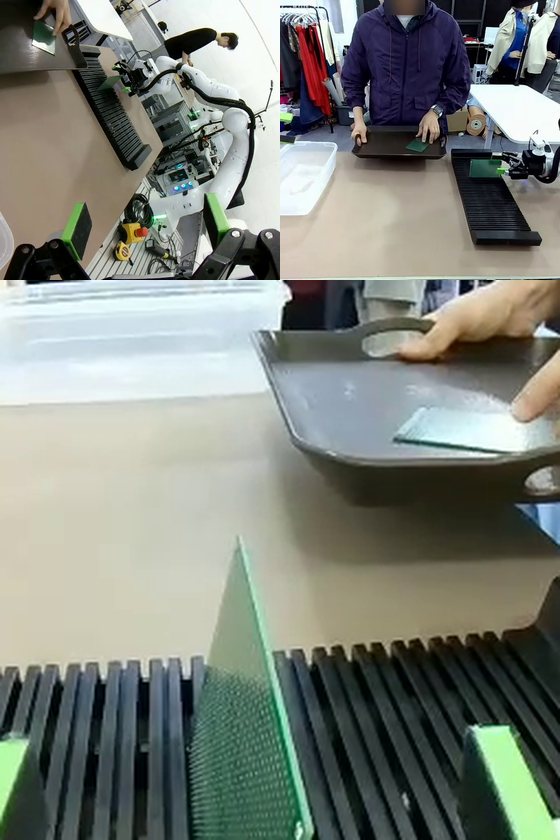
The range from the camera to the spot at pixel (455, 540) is forty-five centimetres.
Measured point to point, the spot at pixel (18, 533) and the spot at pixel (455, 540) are twenty-six centimetres apart.
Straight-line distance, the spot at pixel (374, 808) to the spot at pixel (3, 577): twenty-six centimetres.
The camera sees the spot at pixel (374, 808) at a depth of twenty-two centimetres.
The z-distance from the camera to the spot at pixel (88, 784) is twenty-four centimetres.
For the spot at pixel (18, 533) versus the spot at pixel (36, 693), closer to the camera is the spot at pixel (36, 693).
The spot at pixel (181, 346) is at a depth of seventy-three centimetres.
